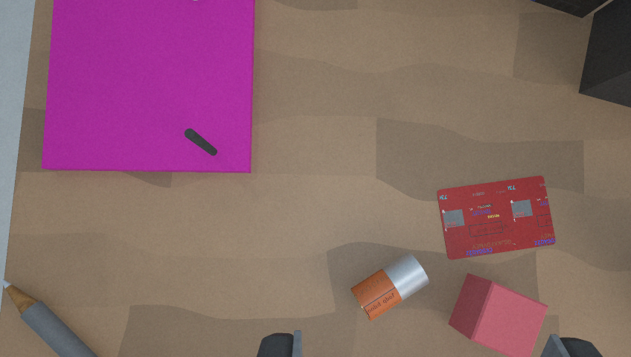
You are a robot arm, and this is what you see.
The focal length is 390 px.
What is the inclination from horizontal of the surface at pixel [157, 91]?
0 degrees.
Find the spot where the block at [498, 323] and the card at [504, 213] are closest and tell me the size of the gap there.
1.1 cm.
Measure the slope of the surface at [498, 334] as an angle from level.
0 degrees.
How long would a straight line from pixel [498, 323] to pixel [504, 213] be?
8.6 cm.
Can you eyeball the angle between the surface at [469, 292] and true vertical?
0 degrees.
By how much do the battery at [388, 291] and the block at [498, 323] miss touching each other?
3.0 cm.
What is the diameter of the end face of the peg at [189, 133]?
0.6 cm.
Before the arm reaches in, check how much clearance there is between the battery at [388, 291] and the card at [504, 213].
2.6 cm.
